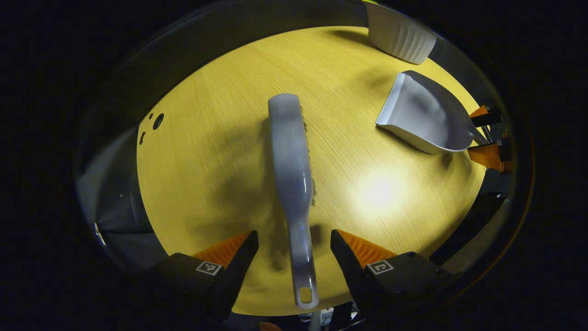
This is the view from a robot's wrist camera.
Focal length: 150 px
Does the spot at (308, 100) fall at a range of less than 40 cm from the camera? yes
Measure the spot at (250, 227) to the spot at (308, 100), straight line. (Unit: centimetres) 20.9 cm
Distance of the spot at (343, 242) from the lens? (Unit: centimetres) 10.7 cm
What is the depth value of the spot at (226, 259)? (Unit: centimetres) 7.9 cm
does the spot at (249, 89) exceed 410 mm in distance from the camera no
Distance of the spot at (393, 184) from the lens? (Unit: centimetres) 16.1 cm
